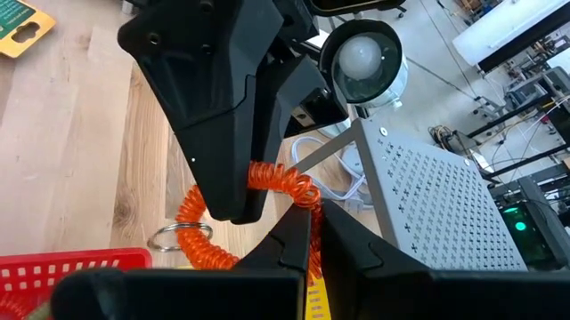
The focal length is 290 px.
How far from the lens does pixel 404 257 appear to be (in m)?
0.063

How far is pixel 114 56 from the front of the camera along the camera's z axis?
1.072 ft

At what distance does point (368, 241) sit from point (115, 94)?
1.062 feet

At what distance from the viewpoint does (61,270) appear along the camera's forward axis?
186 mm

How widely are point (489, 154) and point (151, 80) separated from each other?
13.071 ft

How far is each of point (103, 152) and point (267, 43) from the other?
23.5 cm

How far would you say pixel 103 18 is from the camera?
0.343m

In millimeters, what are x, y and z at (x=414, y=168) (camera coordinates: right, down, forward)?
(127, 7, 282)

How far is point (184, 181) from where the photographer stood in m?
0.307

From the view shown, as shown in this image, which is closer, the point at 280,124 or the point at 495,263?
the point at 280,124

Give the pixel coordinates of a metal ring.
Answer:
(178, 236)

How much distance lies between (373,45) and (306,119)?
0.828 ft

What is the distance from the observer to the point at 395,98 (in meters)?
0.409

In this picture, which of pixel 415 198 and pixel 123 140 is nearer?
pixel 415 198

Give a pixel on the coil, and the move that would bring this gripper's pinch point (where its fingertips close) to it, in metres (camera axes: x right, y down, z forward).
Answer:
[304, 191], offset (-0.004, -0.008, -0.012)

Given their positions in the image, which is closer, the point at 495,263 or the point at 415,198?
the point at 415,198

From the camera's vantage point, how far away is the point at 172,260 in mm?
264

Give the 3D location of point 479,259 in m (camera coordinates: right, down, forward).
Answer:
(0.186, 0.094, 0.275)

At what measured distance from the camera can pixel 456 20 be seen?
17.483 ft
